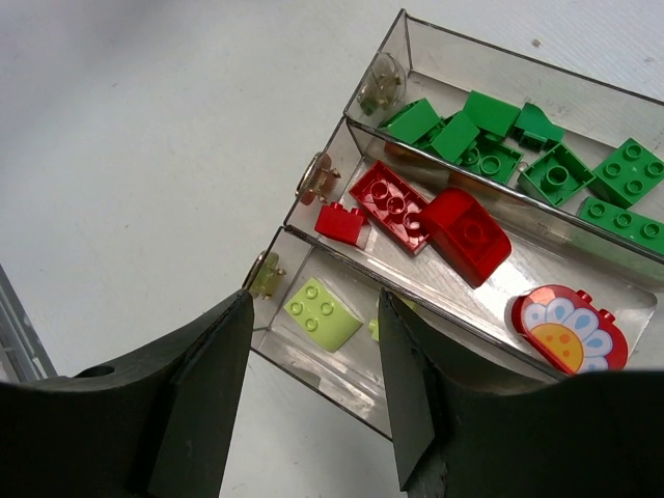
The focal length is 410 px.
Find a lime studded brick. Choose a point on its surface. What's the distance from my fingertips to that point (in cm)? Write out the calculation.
Where the fingertips would meet: pixel (315, 300), depth ~ 14.9 cm
Lime studded brick: pixel (322, 315), depth ~ 29.1 cm
Ahead = object depth - fingertip depth = 29.1 - 14.9 = 14.2 cm
Right of the fingertips ~ -0.1 cm
Down from the fingertips ~ 2.7 cm
Distance = sqrt(ahead**2 + right**2 + down**2) = sqrt(14.2**2 + (-0.1)**2 + 2.7**2) = 14.5 cm
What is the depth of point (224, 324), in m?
0.111
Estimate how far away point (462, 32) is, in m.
0.312
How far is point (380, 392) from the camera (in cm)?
29.1
